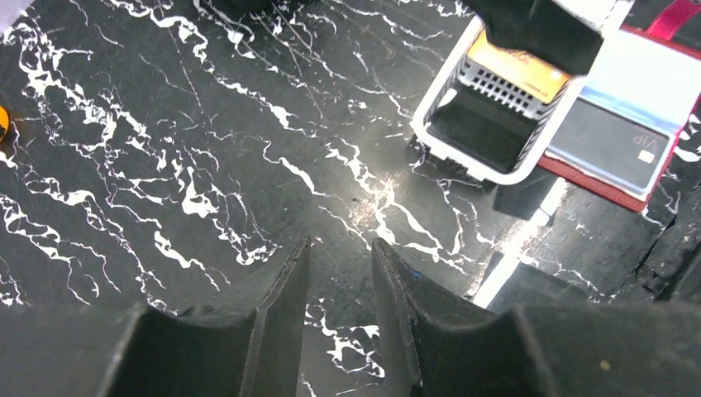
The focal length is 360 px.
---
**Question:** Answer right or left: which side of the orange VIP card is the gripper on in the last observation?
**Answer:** Left.

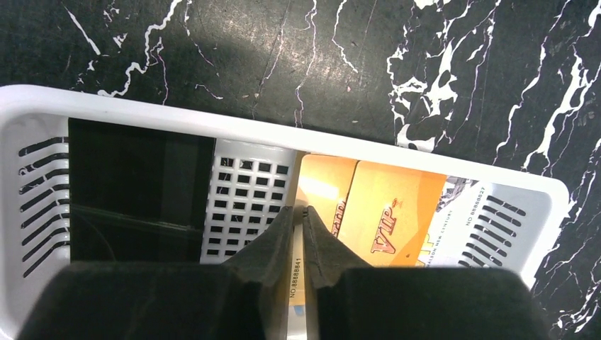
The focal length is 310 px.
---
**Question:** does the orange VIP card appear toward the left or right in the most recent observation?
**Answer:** Right.

